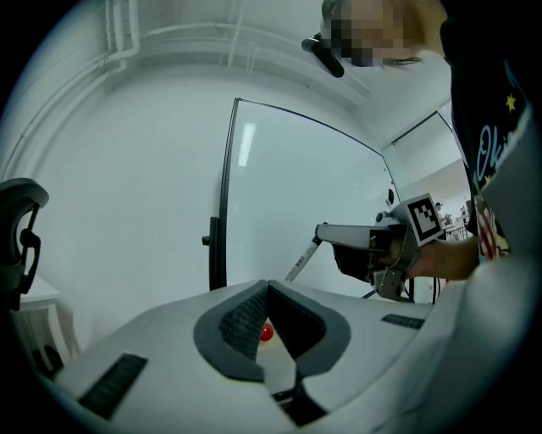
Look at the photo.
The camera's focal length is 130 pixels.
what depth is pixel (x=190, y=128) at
About 34.1 cm.
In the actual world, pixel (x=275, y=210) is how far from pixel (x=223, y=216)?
About 13.9 cm.
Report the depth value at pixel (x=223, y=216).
About 30.5 cm.
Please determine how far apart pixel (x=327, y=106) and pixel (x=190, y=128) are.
About 189.4 cm.
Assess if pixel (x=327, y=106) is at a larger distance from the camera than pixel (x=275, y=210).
Yes.
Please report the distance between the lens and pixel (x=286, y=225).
About 35.3 cm.
